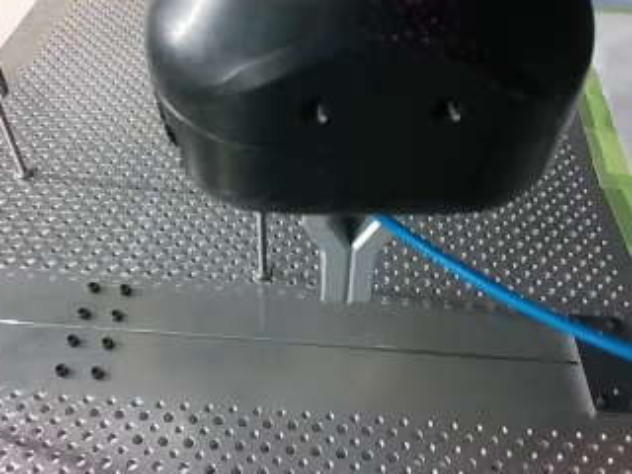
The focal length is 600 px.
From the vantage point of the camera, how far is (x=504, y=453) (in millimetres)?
475

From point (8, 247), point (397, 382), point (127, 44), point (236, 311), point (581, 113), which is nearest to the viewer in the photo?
point (397, 382)

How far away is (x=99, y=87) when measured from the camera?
2.617ft

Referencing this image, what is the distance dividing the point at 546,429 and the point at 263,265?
28.4 cm

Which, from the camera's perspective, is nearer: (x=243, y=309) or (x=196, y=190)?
(x=243, y=309)

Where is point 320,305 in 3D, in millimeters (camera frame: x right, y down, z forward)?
(5, 65, 567)

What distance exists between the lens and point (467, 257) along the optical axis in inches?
24.38

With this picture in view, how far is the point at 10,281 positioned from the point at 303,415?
311 millimetres

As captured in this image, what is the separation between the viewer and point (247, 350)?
529 millimetres

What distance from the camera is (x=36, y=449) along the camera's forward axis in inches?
18.01

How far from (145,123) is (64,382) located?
1.198ft

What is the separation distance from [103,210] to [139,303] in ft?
0.452

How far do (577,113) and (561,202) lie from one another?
0.187 metres

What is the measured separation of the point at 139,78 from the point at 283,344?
47.3 centimetres

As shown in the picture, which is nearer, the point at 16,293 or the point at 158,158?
the point at 16,293

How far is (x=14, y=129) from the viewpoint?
0.729 metres

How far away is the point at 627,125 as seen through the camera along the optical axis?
79.7cm

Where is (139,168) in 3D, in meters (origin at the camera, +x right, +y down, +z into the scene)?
(-0.204, -0.079, 0.691)

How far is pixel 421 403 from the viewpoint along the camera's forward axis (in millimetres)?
502

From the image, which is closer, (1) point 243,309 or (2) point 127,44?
(1) point 243,309

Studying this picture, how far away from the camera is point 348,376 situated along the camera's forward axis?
1.693 feet

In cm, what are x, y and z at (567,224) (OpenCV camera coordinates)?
(27.2, -1.4, 66.0)

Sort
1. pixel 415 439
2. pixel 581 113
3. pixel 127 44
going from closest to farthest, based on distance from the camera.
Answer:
pixel 415 439, pixel 581 113, pixel 127 44
